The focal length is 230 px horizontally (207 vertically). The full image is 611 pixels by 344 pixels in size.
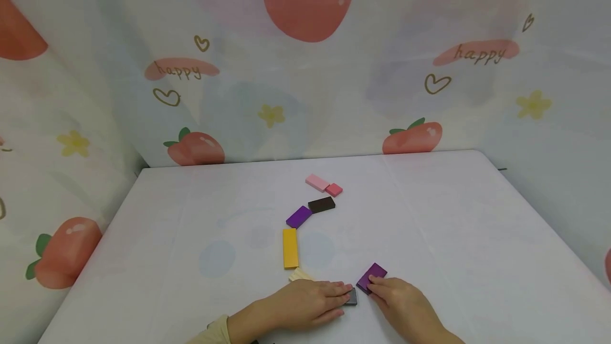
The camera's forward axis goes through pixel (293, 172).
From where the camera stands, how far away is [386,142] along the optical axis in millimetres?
645

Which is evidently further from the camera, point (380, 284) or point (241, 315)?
point (380, 284)

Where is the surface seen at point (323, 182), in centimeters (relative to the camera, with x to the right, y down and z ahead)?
(7.7, 3.0, 59.9)

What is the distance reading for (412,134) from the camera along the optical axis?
24.52 inches

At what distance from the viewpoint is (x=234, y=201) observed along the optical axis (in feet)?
1.935

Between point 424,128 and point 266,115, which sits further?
point 424,128

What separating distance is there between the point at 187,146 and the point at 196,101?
164 millimetres

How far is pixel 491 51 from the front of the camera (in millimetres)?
446

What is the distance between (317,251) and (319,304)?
0.447 feet

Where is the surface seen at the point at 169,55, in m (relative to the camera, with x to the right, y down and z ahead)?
(-0.249, -0.258, 0.459)

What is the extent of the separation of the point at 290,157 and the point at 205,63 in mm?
334

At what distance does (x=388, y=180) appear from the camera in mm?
604

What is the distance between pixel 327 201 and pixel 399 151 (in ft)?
0.950

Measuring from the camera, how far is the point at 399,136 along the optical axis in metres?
0.627

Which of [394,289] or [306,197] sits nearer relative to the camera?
[394,289]

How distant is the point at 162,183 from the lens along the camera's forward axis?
660mm

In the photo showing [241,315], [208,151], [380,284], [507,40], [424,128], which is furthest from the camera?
[208,151]

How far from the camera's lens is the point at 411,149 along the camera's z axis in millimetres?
664

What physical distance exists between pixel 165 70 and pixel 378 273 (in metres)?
0.621

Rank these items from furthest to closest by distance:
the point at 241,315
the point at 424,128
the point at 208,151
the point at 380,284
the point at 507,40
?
the point at 208,151 > the point at 424,128 > the point at 507,40 > the point at 380,284 > the point at 241,315

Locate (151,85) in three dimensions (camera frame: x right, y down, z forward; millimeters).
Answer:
(-317, -214, 510)

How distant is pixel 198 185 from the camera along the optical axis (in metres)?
0.645

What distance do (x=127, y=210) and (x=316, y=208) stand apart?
48.2 cm
